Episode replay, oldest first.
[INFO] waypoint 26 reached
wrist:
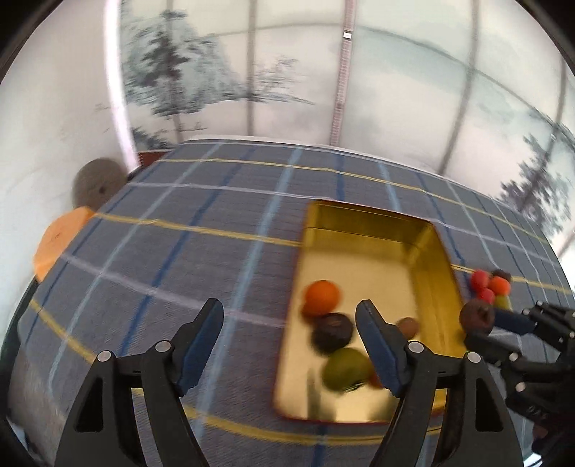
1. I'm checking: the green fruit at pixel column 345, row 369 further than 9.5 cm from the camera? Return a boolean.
True
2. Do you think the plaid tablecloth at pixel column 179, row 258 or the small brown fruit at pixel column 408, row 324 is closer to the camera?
small brown fruit
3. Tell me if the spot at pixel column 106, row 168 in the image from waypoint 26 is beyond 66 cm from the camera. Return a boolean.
True
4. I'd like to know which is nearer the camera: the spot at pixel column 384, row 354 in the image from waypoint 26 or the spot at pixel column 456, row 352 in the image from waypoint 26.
spot at pixel column 384, row 354 in the image from waypoint 26
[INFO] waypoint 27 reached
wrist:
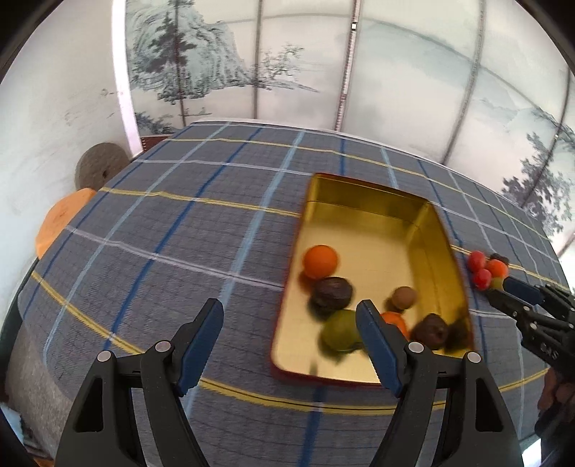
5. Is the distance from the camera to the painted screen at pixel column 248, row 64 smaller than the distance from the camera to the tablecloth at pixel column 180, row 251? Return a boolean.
False
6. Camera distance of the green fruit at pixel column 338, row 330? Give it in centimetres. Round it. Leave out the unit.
16
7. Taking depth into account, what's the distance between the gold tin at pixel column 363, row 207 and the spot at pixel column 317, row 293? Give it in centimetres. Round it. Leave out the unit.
16
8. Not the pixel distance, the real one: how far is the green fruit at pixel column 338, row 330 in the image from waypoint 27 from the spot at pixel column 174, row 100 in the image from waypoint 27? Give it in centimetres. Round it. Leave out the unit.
147
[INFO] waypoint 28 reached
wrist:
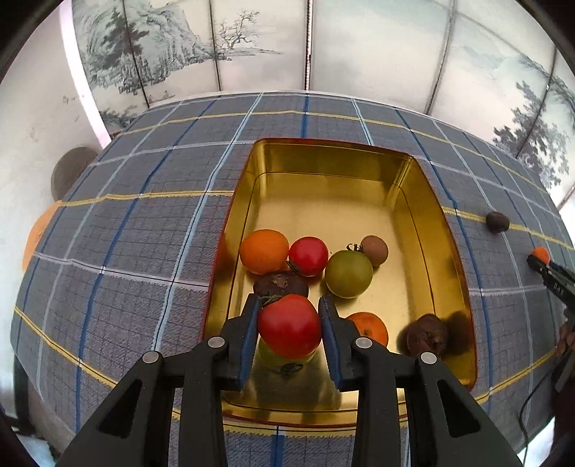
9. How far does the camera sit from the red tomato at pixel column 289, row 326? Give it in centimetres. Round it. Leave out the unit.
10
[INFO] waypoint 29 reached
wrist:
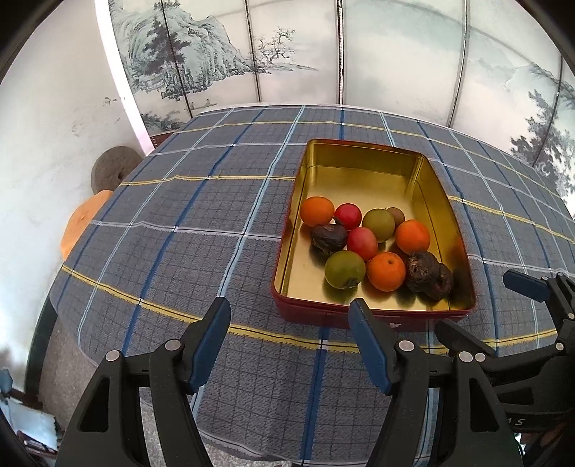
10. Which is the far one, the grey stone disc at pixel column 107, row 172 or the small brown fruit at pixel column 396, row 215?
grey stone disc
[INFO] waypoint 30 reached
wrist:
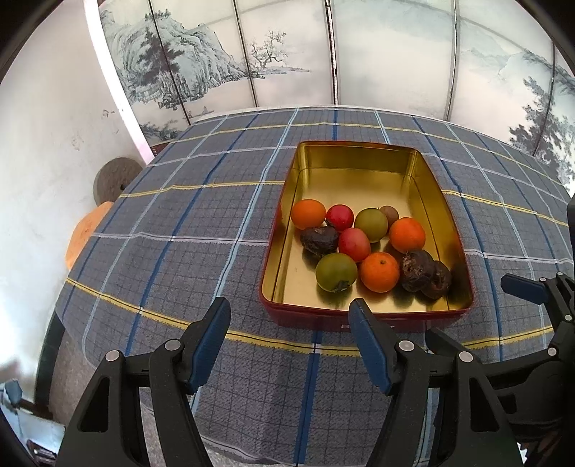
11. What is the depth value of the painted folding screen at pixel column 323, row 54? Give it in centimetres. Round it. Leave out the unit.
62
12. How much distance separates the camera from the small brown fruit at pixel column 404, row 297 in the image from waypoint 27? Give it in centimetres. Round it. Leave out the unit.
19
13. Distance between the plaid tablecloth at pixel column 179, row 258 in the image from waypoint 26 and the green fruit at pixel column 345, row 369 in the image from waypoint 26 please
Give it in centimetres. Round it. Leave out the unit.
22
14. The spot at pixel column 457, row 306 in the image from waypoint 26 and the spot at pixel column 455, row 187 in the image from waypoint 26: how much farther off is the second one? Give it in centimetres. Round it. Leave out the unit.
29
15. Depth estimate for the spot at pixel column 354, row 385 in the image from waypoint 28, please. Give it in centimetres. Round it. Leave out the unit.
6
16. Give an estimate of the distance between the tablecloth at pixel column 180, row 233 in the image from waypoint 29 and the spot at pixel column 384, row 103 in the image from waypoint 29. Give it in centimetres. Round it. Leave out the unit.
89
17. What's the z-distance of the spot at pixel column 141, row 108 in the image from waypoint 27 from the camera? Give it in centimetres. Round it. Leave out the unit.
106
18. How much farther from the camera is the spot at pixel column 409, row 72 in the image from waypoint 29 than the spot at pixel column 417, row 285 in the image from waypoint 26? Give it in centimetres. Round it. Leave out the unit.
32
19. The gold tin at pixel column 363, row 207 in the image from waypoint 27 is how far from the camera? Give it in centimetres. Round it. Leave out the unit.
29
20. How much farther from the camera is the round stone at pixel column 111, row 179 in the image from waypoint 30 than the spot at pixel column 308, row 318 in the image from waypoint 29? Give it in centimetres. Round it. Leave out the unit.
93
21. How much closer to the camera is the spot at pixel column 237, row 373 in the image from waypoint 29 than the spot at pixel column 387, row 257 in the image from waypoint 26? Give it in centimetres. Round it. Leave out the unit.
11
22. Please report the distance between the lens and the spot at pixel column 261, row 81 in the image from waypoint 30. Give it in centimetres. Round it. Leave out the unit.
89
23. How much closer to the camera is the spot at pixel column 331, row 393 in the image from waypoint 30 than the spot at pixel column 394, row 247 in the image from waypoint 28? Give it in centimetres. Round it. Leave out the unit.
5
